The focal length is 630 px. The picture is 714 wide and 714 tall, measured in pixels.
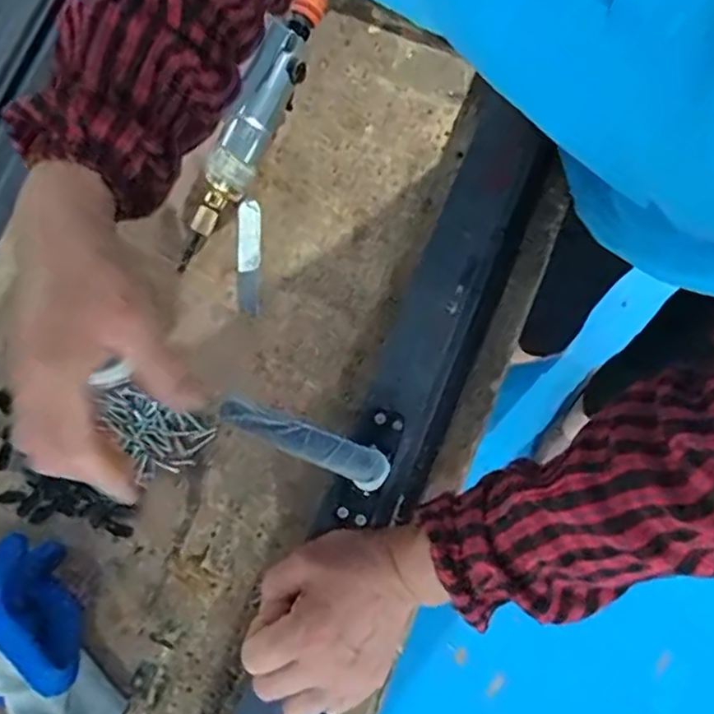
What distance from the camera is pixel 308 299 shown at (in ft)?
1.810

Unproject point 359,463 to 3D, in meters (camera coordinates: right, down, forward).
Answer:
(0.001, 0.069, 0.403)

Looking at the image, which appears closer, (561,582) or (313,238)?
(561,582)

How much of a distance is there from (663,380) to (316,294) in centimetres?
31.7

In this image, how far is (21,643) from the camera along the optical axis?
17.56 inches

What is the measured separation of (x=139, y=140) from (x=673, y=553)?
336 mm

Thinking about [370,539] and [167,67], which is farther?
[370,539]

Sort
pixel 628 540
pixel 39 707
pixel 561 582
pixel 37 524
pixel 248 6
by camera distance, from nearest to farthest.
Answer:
pixel 628 540 → pixel 561 582 → pixel 248 6 → pixel 39 707 → pixel 37 524

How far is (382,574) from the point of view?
396mm

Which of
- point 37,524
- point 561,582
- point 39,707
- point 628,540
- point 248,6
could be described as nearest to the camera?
point 628,540

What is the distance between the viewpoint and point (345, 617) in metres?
0.385

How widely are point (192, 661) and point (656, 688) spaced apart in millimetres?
1361

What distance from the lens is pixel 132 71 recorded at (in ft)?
1.119

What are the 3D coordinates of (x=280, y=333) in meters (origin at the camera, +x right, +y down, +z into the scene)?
(-0.066, -0.020, 0.546)

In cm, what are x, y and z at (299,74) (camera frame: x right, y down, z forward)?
(-5.0, -24.2, 54.8)

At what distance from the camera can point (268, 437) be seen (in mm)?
403

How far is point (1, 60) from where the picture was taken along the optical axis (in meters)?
0.531

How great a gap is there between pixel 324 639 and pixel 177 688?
0.618 feet

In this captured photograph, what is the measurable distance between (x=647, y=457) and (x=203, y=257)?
1.321ft

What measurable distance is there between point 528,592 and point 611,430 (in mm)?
103

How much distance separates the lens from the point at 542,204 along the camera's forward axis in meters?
0.548

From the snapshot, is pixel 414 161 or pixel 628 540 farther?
pixel 414 161

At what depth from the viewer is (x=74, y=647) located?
463mm
